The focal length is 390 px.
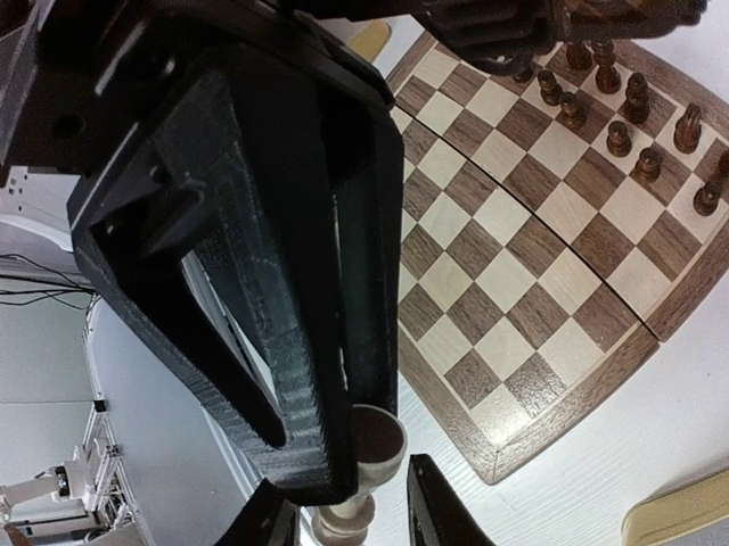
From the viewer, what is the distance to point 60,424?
1387mm

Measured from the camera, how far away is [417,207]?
28.0 centimetres

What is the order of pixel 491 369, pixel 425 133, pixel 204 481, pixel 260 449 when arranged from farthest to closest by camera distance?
1. pixel 204 481
2. pixel 425 133
3. pixel 491 369
4. pixel 260 449

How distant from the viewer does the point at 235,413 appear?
70mm

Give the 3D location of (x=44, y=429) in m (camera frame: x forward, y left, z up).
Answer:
(1.318, 1.444, -0.726)

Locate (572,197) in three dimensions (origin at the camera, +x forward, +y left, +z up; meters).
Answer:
(0.211, -0.132, 0.046)

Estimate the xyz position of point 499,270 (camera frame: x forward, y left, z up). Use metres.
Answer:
(0.239, -0.091, 0.002)

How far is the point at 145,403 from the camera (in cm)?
58.3

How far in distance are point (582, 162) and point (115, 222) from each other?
0.242 metres

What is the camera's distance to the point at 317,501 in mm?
66

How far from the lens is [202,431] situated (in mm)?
457

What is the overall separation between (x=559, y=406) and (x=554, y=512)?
0.088 meters

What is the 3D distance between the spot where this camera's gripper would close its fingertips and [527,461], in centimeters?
17.5

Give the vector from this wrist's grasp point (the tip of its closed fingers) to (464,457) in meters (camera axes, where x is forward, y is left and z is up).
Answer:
(0.169, -0.081, -0.085)

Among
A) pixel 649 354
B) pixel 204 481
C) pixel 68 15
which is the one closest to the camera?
pixel 68 15

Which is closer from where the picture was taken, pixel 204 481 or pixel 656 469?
pixel 656 469

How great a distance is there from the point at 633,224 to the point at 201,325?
225 mm

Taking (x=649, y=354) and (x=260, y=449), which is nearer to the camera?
(x=260, y=449)

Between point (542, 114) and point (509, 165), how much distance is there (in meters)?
0.043

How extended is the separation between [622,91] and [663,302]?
133mm

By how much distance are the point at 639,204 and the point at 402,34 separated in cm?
27.1

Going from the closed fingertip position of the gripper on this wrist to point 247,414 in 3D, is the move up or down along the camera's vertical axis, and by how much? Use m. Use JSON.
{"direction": "up", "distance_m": 0.025}

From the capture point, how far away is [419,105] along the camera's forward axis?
0.286 metres

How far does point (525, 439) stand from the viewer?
0.703ft

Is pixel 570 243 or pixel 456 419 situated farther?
pixel 456 419

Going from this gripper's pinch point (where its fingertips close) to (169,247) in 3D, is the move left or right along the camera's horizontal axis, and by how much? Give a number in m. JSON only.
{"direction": "left", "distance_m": 0.040}

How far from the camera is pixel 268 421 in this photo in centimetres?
7.2
